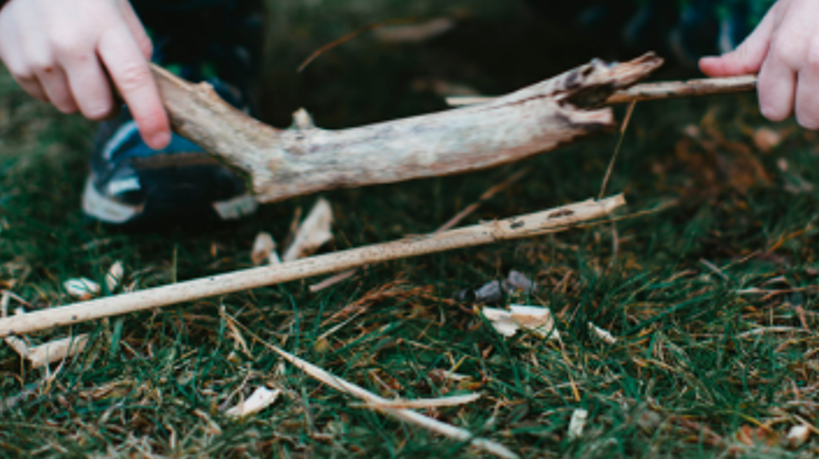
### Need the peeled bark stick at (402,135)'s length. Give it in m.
Around 0.230m.

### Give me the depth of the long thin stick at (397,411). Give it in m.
Around 0.434m.

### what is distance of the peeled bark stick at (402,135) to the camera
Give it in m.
Around 0.456m.

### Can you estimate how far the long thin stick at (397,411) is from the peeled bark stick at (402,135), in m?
Around 0.125m.

